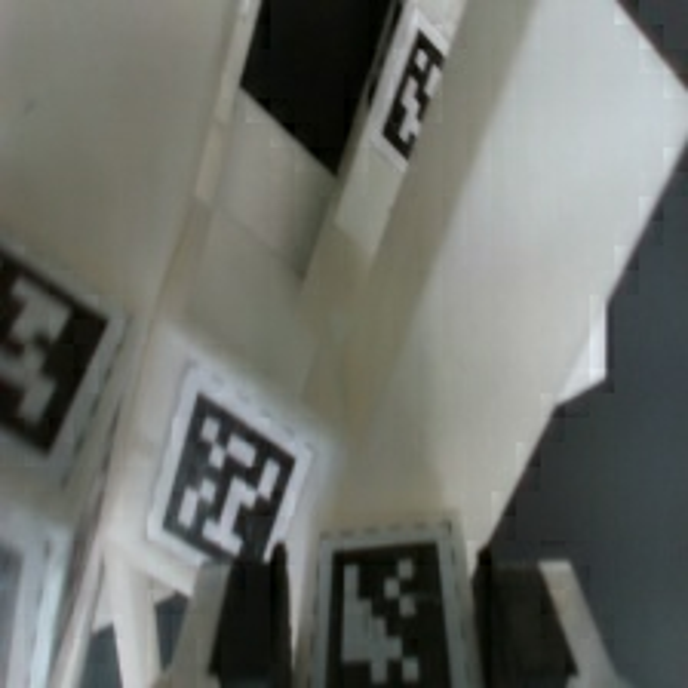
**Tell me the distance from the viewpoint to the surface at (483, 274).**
around 3.3 inches

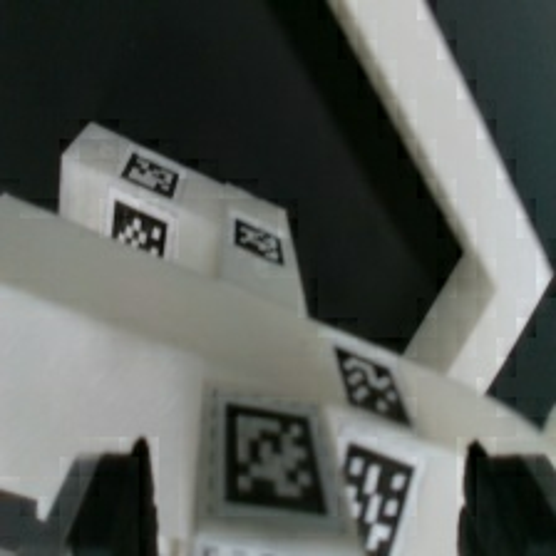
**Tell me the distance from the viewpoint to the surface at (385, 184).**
around 7.6 inches

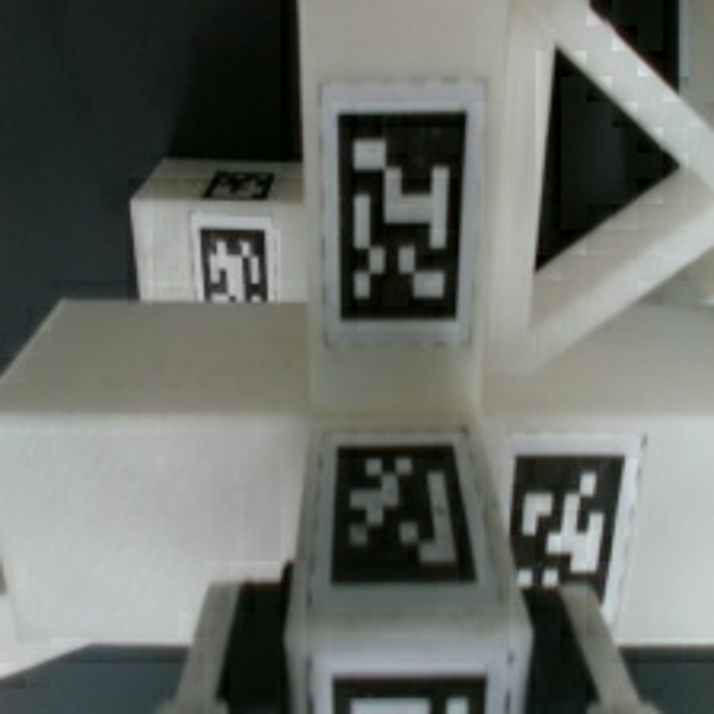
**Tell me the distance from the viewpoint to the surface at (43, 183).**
around 7.1 inches

